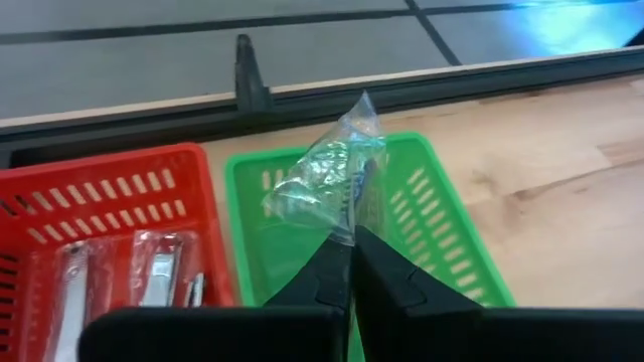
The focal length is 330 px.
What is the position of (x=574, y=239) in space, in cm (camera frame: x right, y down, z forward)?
(18.2, 4.1, 23.4)

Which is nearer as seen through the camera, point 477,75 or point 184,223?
point 184,223

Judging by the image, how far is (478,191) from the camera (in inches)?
9.63

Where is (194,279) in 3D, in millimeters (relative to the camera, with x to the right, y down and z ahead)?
(-70, 51, 176)

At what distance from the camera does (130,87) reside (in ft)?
4.529

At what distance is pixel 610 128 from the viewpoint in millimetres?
307

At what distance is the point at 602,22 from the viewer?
2.285 m

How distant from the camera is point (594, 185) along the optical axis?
265mm

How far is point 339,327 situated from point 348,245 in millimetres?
54

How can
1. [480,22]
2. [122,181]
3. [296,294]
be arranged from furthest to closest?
[480,22] > [122,181] > [296,294]

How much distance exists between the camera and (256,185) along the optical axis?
0.578 ft

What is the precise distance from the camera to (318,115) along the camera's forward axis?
25.4cm

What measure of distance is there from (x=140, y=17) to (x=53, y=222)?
188.2 cm

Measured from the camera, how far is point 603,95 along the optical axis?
1.095 feet

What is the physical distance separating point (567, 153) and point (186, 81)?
1.486m

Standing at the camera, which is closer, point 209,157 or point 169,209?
point 169,209

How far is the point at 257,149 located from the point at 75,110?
1.429m

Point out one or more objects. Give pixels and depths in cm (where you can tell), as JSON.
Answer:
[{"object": "green tray", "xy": [442, 231], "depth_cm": 17.5}, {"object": "red tray", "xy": [101, 221], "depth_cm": 17.6}, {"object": "clear crinkly sachet", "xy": [327, 176]}]
